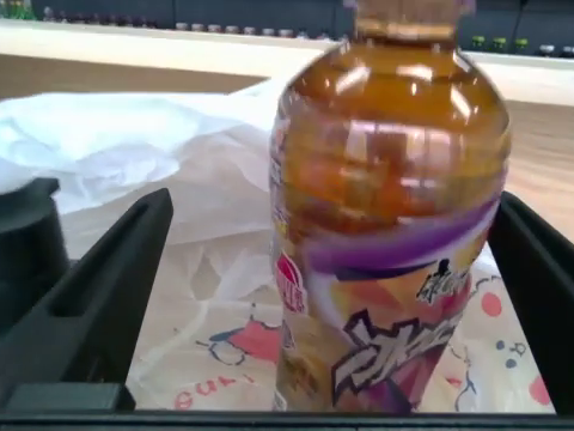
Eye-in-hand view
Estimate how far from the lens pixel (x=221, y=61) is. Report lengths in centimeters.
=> 26.5
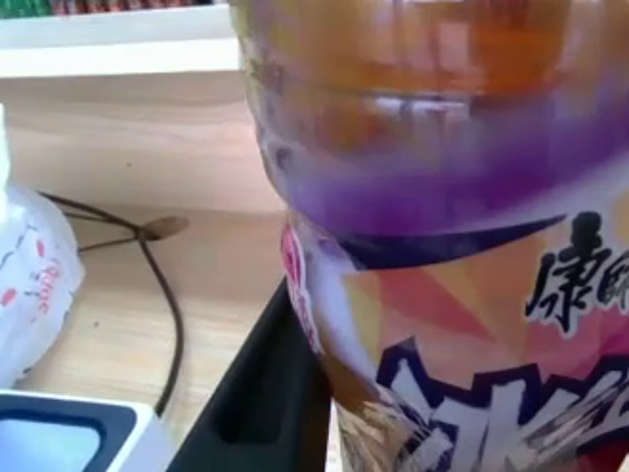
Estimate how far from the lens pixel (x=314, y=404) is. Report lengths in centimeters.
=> 9.1
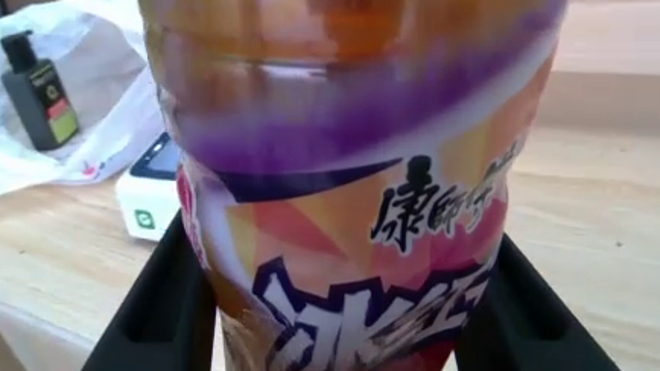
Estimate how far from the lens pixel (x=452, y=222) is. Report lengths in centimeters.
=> 7.5
